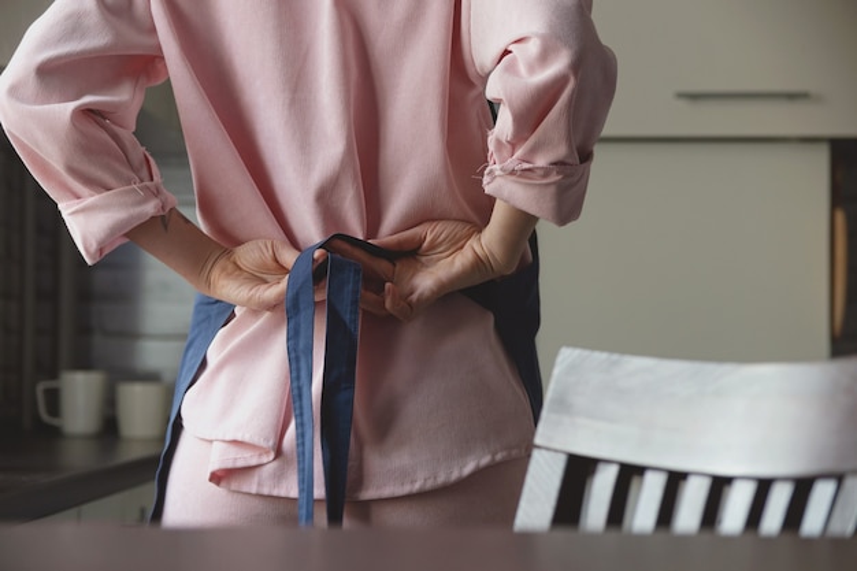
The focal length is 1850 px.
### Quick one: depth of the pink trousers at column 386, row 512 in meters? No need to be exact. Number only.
1.9

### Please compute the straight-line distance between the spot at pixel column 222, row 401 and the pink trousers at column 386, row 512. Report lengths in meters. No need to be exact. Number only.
0.2

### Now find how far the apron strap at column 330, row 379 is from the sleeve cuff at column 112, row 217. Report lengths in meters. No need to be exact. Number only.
0.3

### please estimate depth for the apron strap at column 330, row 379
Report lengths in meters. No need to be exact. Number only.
1.9

